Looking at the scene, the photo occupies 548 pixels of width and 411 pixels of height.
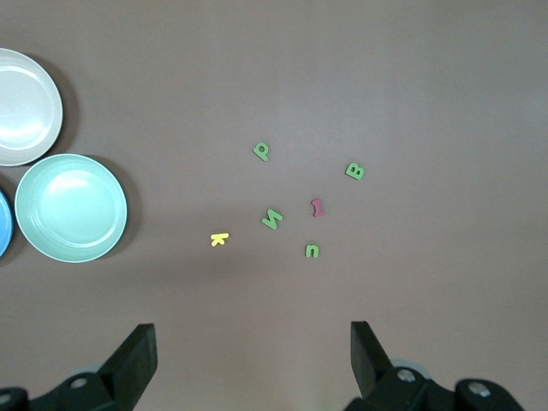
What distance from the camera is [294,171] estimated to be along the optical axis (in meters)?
0.624

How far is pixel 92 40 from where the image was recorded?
1.914ft

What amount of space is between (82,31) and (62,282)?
46.6 centimetres

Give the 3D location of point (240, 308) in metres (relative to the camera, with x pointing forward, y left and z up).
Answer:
(0.655, 0.070, -0.201)

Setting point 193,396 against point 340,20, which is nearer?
point 340,20

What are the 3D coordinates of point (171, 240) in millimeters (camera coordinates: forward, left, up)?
(633, 199, -64)

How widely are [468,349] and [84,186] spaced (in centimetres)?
83.1

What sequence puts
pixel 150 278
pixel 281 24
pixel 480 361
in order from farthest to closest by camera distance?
pixel 480 361 > pixel 150 278 > pixel 281 24

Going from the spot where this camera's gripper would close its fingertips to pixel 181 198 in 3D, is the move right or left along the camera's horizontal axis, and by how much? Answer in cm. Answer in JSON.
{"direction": "left", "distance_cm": 16.6}

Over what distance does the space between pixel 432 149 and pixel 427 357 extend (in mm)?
426

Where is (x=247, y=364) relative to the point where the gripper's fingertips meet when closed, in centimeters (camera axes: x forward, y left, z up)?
(50.7, 4.6, -26.1)

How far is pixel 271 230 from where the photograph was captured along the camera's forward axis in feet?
2.088

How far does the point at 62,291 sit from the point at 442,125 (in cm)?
79.7

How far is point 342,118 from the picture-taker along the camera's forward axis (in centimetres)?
61.5

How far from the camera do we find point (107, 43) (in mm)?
585

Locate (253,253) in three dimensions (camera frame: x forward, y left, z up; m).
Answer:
(0.641, 0.042, -0.091)

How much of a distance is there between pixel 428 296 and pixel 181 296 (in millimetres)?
492

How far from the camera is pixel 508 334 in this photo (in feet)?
2.234

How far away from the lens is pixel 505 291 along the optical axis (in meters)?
0.669

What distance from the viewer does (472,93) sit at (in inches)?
24.26

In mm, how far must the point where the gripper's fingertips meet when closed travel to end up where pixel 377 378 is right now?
69

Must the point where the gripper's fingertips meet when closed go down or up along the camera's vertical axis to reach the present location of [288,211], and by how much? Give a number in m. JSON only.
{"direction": "up", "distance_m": 0.052}

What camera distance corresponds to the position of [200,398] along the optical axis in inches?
26.66

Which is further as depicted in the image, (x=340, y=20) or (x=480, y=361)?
(x=480, y=361)

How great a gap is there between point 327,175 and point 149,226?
1.153ft

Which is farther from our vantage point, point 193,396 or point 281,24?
point 193,396

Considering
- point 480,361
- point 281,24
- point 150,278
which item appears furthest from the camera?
point 480,361
